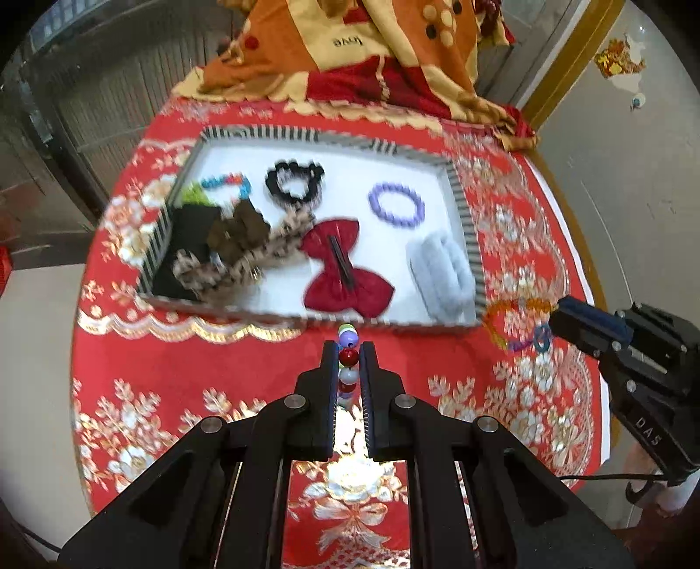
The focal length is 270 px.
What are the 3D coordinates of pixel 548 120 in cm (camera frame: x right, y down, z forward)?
(68.9, -56.4, 58.7)

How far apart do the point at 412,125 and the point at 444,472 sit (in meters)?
0.477

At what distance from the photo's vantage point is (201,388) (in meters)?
0.200

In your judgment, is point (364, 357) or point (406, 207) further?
point (406, 207)

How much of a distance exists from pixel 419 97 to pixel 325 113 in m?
0.198

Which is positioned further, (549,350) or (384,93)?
(384,93)

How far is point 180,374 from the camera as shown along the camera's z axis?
0.200 meters

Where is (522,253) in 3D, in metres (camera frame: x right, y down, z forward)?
(0.259, -0.048, 0.333)

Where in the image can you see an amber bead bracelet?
(510,317)

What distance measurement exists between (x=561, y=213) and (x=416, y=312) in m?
0.428

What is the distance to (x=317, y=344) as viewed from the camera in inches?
9.29

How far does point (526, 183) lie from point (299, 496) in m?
0.593

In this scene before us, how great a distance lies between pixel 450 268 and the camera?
0.236 m

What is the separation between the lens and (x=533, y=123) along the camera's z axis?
62.3 centimetres

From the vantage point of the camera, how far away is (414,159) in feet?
1.059

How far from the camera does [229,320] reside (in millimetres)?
228

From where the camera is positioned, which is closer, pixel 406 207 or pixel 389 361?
pixel 389 361

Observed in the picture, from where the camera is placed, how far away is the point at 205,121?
0.322m
